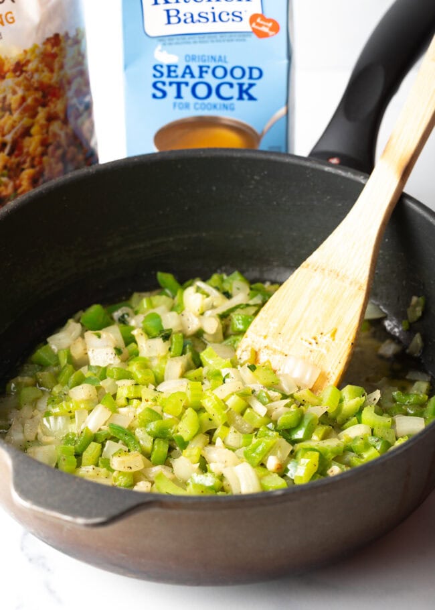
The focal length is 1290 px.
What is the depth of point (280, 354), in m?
0.734
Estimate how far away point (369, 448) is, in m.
0.670
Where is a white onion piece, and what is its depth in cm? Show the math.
Position in the image: (300, 371)
Edges: (283, 362), (315, 379)
Apparent size = √((315 - 283)² + (379 - 362)²) = 36 px
Real size ≈ 2.1 cm
Distance = focal length · real size / apparent size = 1290 · 2.1 / 36 = 75.2 cm
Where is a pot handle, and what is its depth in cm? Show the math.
Position in the image: (68, 493)
Edges: (0, 465), (158, 504)
Apparent size = √((158 - 0)² + (504 - 465)²) = 163 px
Real size ≈ 7.1 cm
Distance = focal length · real size / apparent size = 1290 · 7.1 / 163 = 56.2 cm
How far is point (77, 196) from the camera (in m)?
0.780
